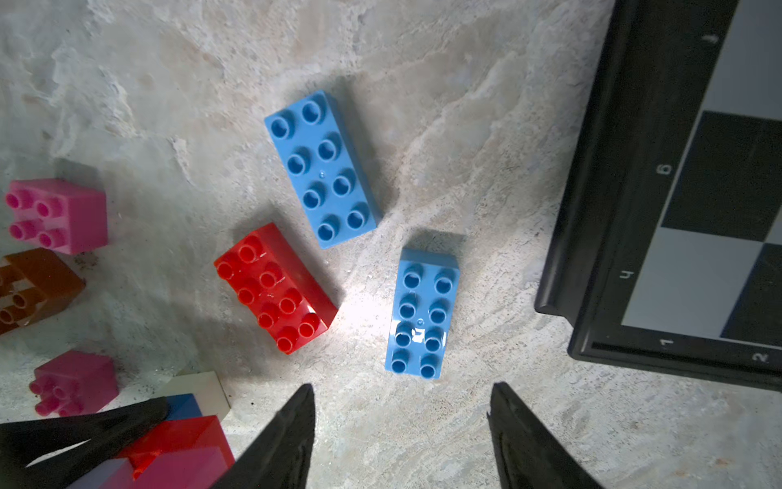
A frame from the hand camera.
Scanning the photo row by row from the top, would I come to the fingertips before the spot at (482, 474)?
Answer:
Yes.
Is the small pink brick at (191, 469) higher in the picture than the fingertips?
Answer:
No.
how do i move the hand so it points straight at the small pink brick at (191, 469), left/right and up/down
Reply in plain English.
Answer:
3.5 inches to the left and 1.8 inches down to line up with the small pink brick at (191, 469).
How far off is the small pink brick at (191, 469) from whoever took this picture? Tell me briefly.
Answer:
Maybe 4.6 inches.
